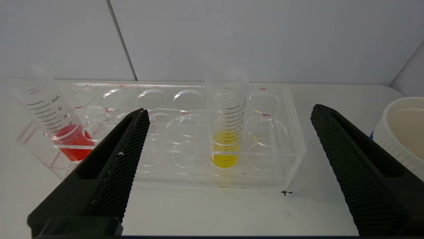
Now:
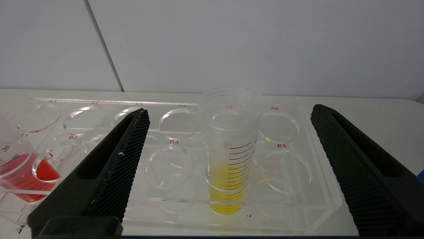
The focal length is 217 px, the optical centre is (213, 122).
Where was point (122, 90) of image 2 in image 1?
[136, 79]
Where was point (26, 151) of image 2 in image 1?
[75, 121]
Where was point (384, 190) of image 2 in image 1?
on the gripper
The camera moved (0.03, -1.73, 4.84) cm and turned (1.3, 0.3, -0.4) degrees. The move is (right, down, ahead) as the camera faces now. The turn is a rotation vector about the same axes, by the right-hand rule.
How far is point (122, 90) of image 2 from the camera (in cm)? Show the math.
Same point in image 1: (136, 79)
Lens distortion: small
Without the rotation = (136, 79) rotated by (-1.3, -0.3, 0.4) degrees = (135, 83)
Disparity in x = 135 - 122 = 13 px
Pixels from centre = 135 - 213 = -78 px
Depth = (focal length * move right - pixels from centre * move ahead) / disparity = (217 * 0.03 - (-78) * 4.84) / 13 = (6.51 - (-377.52)) / 13 = 384.03 / 13 = 29.5 cm
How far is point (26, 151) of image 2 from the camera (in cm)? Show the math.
Same point in image 1: (75, 121)
Lens distortion: small
Without the rotation = (75, 121) rotated by (-1.3, -0.3, 0.4) degrees = (73, 125)
Disparity in x = 73 - 26 = 47 px
Pixels from centre = 73 - 213 = -140 px
Depth = (focal length * move right - pixels from centre * move ahead) / disparity = (217 * 0.03 - (-140) * 4.84) / 47 = (6.51 - (-677.6)) / 47 = 684.11 / 47 = 14.6 cm
